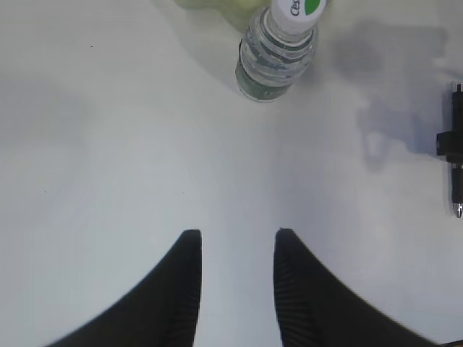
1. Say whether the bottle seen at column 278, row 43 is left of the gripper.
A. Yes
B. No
B. No
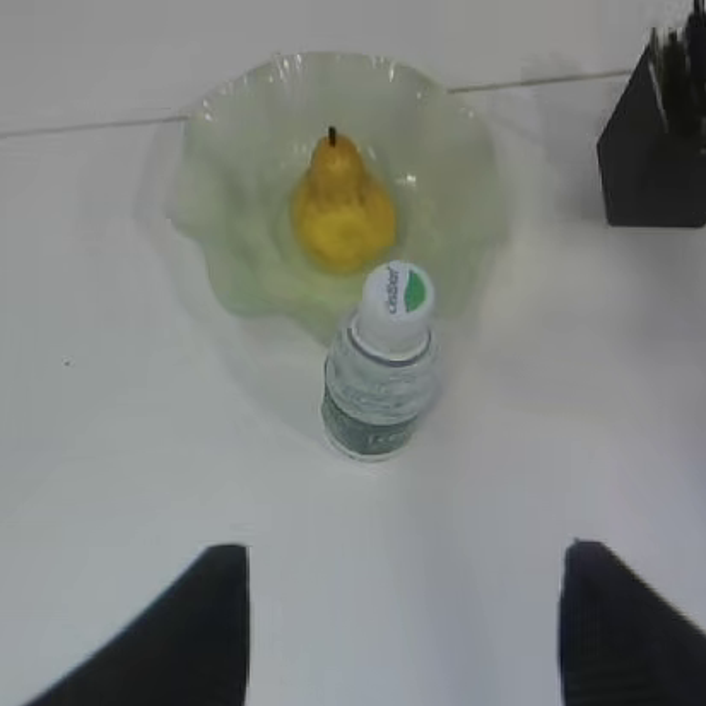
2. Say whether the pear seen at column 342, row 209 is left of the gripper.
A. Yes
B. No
A. Yes
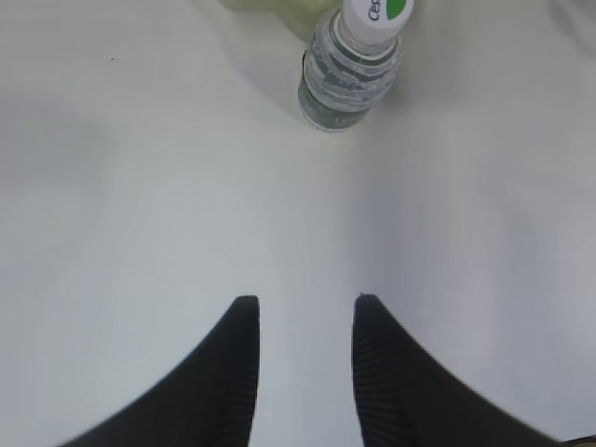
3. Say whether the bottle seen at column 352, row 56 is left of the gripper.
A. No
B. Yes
A. No
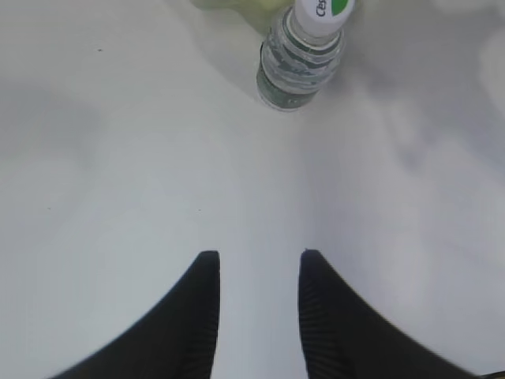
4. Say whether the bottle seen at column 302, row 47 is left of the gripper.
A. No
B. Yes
A. No
